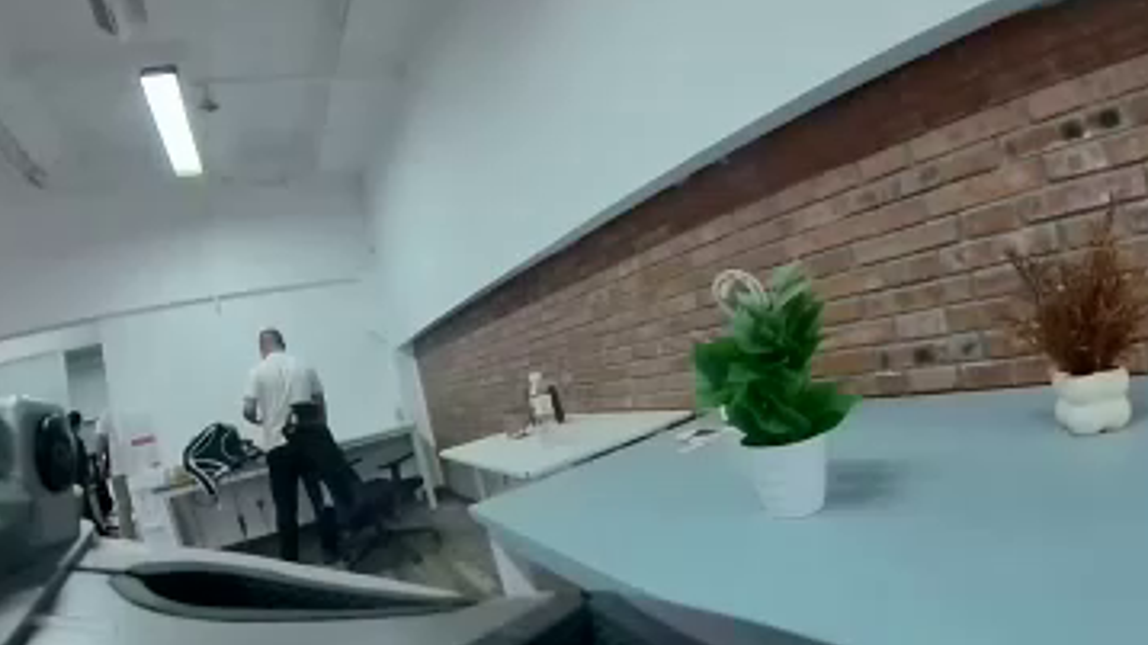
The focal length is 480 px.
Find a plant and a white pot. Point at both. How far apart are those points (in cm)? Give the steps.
Plant: pixel (755, 370), depth: about 50.7 cm
White pot: pixel (790, 473), depth: about 52.0 cm
Offset in the image plane: about 12.9 cm
Depth offset = 52.0 - 50.7 = 1.3 cm
Straight-line distance = sqrt(offset in the image plane^2 + depth offset^2) = sqrt(12.9^2 + 1.3^2) = 13.0 cm
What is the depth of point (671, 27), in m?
1.073
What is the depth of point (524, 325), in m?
2.264
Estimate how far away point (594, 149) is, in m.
1.413
